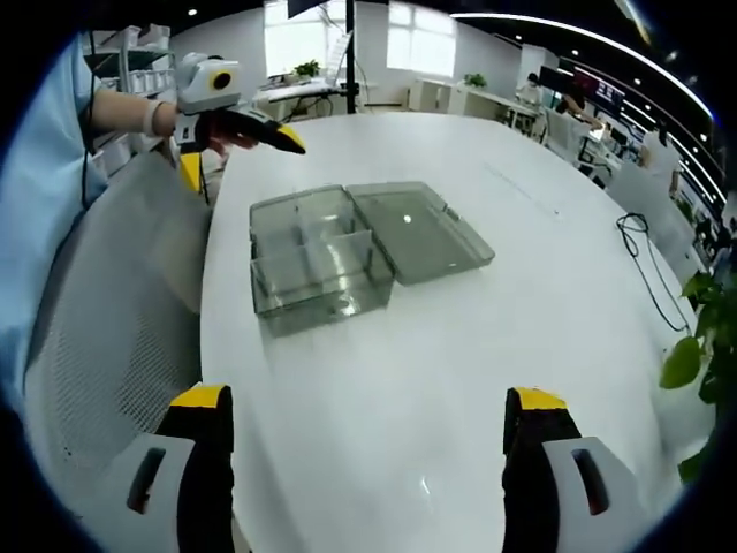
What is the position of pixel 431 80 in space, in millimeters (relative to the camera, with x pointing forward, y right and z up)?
(3356, 1177, 3861)

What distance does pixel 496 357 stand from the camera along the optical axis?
0.19m

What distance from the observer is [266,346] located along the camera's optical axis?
19.6 centimetres

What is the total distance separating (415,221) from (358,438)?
0.743 feet

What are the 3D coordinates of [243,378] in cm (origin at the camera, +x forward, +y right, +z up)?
(17.6, -10.7, -8.1)

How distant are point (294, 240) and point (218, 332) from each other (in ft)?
0.46

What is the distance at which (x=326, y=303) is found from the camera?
0.596ft

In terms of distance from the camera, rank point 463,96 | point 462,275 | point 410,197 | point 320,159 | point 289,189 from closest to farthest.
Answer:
point 462,275, point 410,197, point 289,189, point 320,159, point 463,96

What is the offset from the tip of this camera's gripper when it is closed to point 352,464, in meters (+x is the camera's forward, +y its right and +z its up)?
(0.013, -0.016, -0.069)

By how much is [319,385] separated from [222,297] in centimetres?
14.2

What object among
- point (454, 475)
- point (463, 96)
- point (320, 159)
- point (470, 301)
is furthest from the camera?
point (463, 96)

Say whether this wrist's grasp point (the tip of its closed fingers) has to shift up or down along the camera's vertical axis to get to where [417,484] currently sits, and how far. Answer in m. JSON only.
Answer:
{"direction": "down", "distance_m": 0.083}

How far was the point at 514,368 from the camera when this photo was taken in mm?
185

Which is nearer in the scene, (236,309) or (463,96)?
(236,309)

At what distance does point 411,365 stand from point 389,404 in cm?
3.8

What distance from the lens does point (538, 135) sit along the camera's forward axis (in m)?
2.63

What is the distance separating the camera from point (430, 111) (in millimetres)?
3689

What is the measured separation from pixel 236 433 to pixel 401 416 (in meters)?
0.13

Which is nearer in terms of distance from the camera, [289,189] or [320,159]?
[289,189]

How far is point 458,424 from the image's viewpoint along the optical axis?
0.16 metres

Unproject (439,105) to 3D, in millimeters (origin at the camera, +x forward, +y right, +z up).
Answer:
(3576, 1313, 3332)

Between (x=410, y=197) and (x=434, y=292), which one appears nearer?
(x=434, y=292)

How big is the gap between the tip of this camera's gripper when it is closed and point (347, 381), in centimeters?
6.1

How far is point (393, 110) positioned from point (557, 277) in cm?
469.1

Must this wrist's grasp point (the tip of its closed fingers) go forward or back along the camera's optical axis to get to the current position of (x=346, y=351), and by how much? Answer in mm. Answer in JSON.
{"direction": "forward", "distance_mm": 72}

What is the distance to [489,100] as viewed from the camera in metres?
2.62

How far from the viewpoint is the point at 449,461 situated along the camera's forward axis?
0.14 m
